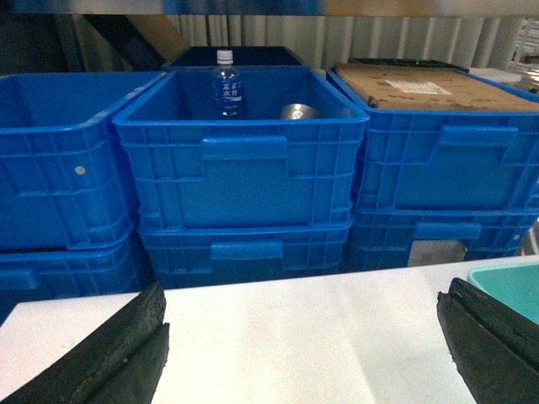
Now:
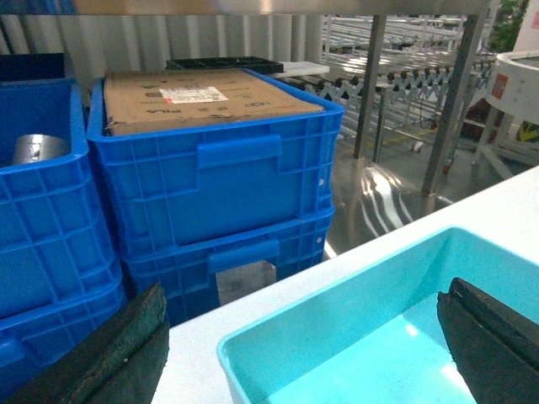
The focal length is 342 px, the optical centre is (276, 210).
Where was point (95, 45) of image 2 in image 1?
[291, 41]
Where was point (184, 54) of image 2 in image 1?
[362, 54]
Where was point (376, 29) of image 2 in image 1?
out of view
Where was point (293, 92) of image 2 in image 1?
[518, 93]
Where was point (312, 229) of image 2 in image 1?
[514, 224]
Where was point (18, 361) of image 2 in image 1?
[274, 261]
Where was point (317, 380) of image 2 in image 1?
hidden
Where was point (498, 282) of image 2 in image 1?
out of view
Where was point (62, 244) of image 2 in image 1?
[332, 182]
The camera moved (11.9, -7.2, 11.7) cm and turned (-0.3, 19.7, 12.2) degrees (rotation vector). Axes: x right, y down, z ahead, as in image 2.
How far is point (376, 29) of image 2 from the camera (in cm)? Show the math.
Match in image 1: out of view, so can't triangulate
Depth by eye ≈ 123.2 cm
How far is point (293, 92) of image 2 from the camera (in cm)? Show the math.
Match in image 1: (518, 93)
Lens distortion: small
With the camera's turn undone = (518, 93) rotated by (0.3, -19.7, -12.2) degrees = (348, 78)
Disparity in x = 348 - 293 = 55 px
Pixels from centre = 348 - 276 = 72 px
Depth = (focal length * move right - pixels from centre * move ahead) / disparity = (342 * 11.9 - 72 * 11.7) / 55 = (4069.8 - 842.4) / 55 = 3227.4 / 55 = 58.7 cm
